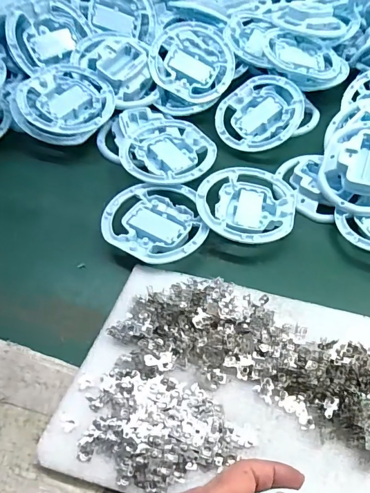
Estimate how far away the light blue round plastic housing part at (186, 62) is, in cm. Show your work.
Endpoints: (148, 62), (235, 62)
Actual size ≈ 11.1 cm
Apparent size = 235 - 148 = 87 px
Focal length ≈ 390 px
Distance = focal length * actual size / apparent size = 390 * 11.1 / 87 = 49.8 cm
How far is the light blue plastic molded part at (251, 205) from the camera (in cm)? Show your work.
Endpoints: (195, 205), (295, 205)
Actual size ≈ 10.3 cm
Apparent size = 295 - 195 = 100 px
Distance = focal length * actual size / apparent size = 390 * 10.3 / 100 = 40.2 cm
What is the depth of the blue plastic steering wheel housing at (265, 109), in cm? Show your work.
Endpoints: (215, 113), (304, 112)
Actual size ≈ 11.0 cm
Apparent size = sqrt((304 - 215)^2 + (113 - 112)^2) = 89 px
Distance = focal length * actual size / apparent size = 390 * 11.0 / 89 = 48.2 cm
